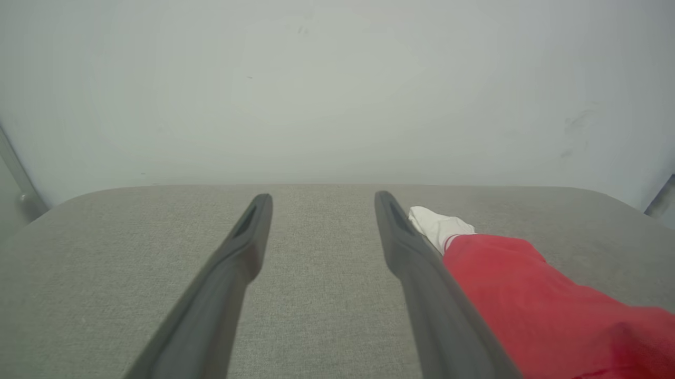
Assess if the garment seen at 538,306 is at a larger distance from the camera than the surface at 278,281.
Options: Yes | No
No
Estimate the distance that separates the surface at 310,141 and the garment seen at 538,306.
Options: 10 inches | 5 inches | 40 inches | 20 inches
20 inches
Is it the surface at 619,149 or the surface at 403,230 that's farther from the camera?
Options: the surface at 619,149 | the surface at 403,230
the surface at 619,149
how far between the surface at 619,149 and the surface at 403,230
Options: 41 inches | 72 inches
41 inches
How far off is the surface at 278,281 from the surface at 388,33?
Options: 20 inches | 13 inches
20 inches
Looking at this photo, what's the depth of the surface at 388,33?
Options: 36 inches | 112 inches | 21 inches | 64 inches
21 inches
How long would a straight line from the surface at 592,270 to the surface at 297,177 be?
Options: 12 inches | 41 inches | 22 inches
22 inches
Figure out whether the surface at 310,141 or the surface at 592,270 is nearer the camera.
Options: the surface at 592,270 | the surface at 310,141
the surface at 592,270
